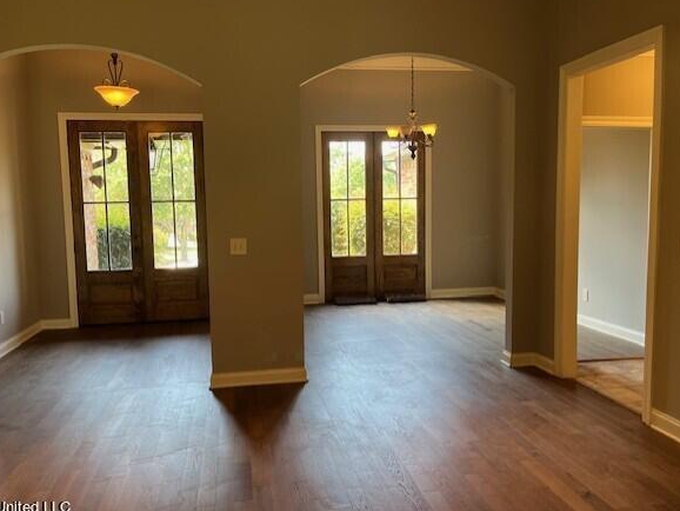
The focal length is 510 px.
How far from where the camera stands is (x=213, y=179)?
3.85 meters

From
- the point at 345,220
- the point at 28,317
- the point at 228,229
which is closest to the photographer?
the point at 228,229

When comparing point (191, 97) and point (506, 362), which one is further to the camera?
point (191, 97)

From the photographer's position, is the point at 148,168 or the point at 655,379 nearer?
the point at 655,379

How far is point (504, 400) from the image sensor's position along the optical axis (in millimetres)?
3723

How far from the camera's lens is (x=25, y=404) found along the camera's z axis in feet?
12.2

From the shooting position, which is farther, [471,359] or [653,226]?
[471,359]

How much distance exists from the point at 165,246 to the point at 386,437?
4.18 meters

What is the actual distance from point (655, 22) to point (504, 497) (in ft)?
9.39

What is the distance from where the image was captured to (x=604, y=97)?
14.7 feet

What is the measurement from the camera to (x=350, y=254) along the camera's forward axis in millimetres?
7549

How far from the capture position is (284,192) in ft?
13.1

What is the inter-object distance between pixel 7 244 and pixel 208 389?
298 cm

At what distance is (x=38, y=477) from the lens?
2707 mm

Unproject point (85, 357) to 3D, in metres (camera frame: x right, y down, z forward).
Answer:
(-2.45, 0.98, 4.91)

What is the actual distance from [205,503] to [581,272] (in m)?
4.87

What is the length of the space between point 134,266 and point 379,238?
339cm

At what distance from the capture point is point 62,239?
6.05 meters

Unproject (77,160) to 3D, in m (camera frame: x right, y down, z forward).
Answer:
(-3.11, -1.12, 6.00)

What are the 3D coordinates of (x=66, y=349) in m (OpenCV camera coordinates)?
(-2.80, 0.96, 5.21)

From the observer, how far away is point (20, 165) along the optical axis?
5.59 metres

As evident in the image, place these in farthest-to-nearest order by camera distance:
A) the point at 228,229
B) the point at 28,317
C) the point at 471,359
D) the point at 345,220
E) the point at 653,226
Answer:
the point at 345,220 > the point at 28,317 > the point at 471,359 > the point at 228,229 > the point at 653,226

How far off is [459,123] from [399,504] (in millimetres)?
6173
